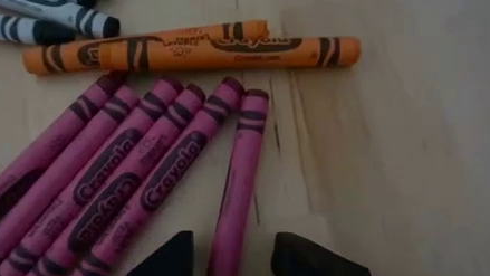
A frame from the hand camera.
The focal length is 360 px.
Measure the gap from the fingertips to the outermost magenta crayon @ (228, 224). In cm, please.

1.0 cm

